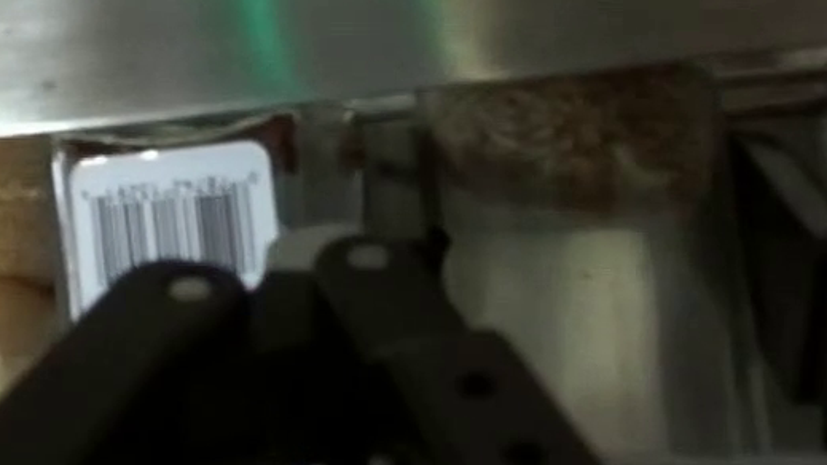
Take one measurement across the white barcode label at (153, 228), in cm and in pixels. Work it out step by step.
Actual size ≈ 3.0 cm
Edges: (73, 237), (275, 215)
Apparent size = √((275 − 73)² + (237 − 215)²) = 203 px
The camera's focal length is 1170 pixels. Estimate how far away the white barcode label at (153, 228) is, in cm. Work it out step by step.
Distance = focal length × actual size / apparent size = 1170 × 3.0 / 203 = 17.3 cm
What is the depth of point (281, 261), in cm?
13.7
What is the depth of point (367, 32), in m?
0.14
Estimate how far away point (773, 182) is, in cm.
14.9
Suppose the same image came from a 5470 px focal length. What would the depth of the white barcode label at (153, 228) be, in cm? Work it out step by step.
Distance = focal length × actual size / apparent size = 5470 × 3.0 / 203 = 80.8 cm
